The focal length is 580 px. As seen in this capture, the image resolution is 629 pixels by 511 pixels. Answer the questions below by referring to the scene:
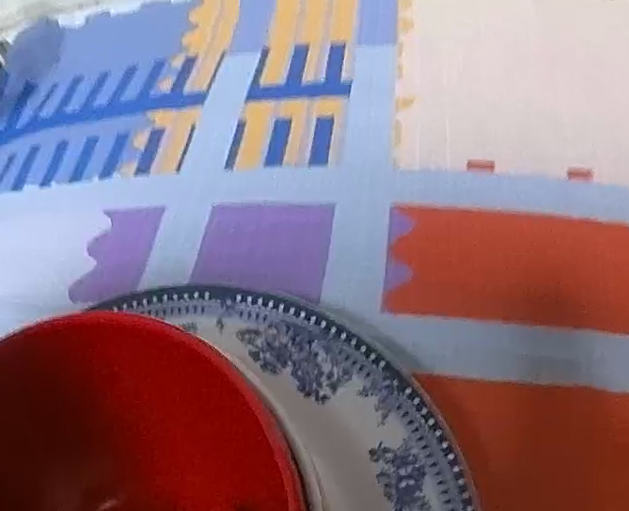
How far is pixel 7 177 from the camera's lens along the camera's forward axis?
13.38 inches

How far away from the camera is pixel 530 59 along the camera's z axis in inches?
12.54

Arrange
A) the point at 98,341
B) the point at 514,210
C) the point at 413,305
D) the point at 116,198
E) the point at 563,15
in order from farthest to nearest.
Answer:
the point at 563,15
the point at 116,198
the point at 514,210
the point at 413,305
the point at 98,341

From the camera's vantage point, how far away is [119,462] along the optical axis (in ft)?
0.472

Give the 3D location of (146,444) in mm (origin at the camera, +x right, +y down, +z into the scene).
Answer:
(-44, 48, 141)

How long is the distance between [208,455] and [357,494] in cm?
5.8

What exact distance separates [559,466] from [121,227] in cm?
23.0

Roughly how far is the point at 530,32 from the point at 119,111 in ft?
0.860

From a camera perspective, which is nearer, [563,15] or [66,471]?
[66,471]

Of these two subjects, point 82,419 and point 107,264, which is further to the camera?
point 107,264

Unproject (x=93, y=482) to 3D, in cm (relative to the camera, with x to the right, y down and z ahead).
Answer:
(-6.2, 6.2, 14.5)

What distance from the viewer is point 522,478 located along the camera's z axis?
18.1cm

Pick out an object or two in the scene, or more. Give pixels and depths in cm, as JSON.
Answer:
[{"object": "tabletop", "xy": [574, 63], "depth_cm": 31.3}, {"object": "red bowl", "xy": [95, 466], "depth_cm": 14.4}, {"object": "colourful patchwork mat", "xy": [557, 287], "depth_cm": 22.6}, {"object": "blue-and-white plate", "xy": [397, 447], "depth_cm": 17.2}]

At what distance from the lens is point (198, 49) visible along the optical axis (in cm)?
37.9

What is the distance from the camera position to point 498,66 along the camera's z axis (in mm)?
317

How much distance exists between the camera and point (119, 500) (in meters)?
0.145

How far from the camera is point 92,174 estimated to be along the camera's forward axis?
31.9cm

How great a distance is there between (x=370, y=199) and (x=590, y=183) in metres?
0.108
